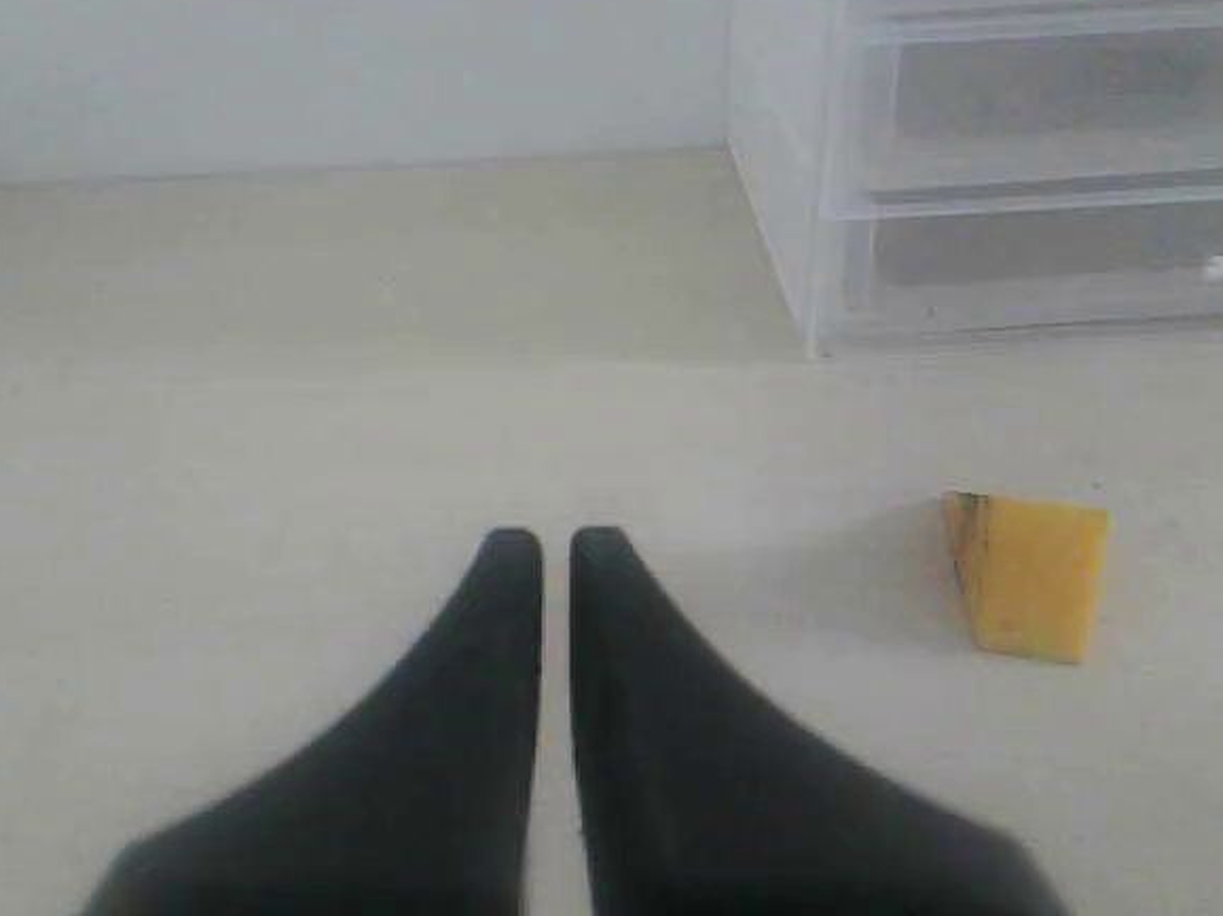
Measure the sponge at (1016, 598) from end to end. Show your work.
Real size ≈ 5.0 cm
Endpoints: (1010, 655), (1028, 501)
Size in the image = √((1028 - 1010)² + (655 - 501)²) = 155 px
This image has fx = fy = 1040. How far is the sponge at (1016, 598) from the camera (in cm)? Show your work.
Distance = focal length · real size / size in the image = 1040 · 5.0 / 155 = 33.5 cm
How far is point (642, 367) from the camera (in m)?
0.47
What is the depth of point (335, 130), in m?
0.66
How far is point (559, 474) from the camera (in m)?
0.42
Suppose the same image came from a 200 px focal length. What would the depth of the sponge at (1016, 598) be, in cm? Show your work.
Distance = focal length · real size / size in the image = 200 · 5.0 / 155 = 6.5 cm
